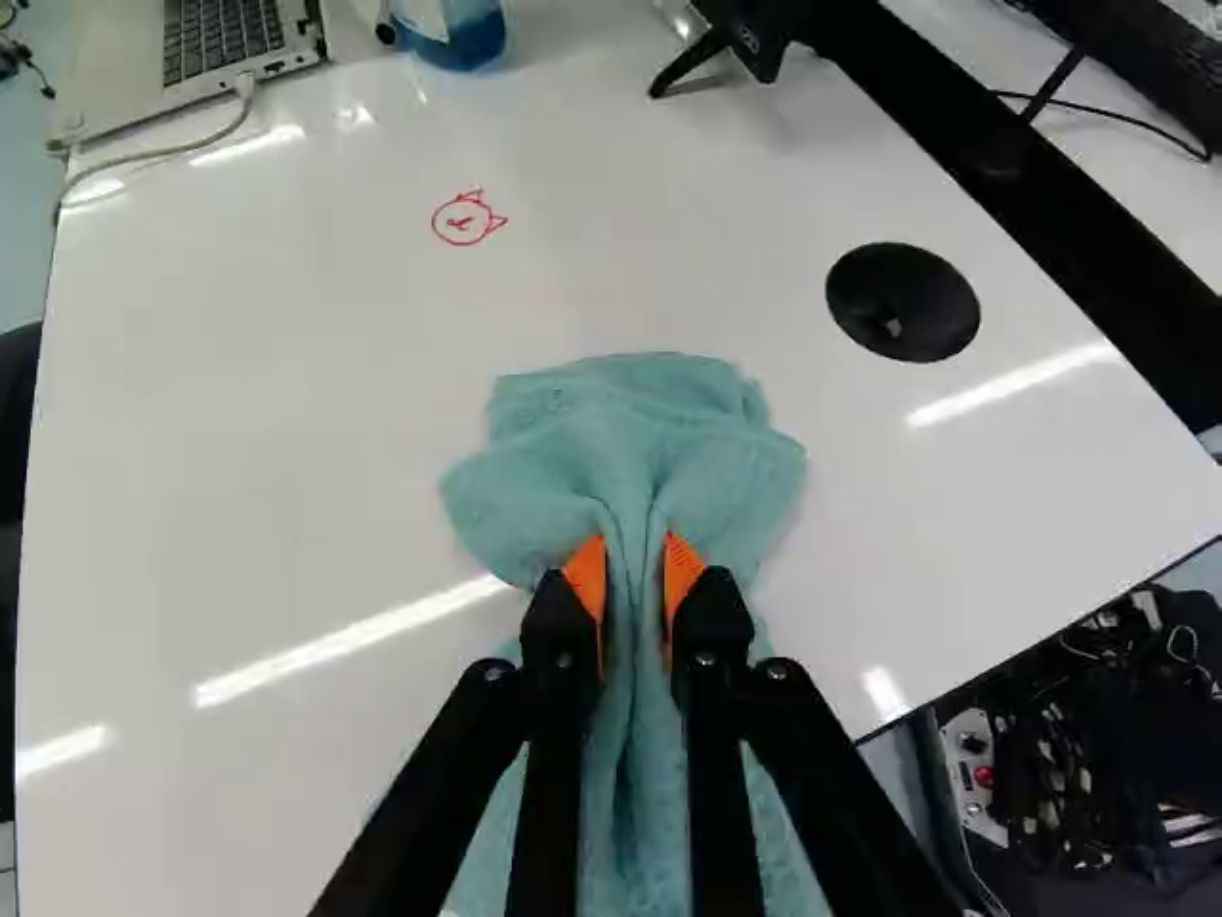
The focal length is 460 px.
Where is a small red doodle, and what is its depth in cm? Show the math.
Pixel: (464, 220)
Endpoints: (442, 237), (488, 203)
Apparent span = √((488 − 442)² + (237 − 203)²) = 57 px
Actual span ≈ 4.0 cm
Distance = focal length × actual span / apparent span = 460 × 4.0 / 57 = 32.3 cm
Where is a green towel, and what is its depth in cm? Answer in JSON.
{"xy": [631, 430], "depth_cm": 22.0}
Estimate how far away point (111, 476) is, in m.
0.236
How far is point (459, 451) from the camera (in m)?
0.239
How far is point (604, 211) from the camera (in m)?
0.304
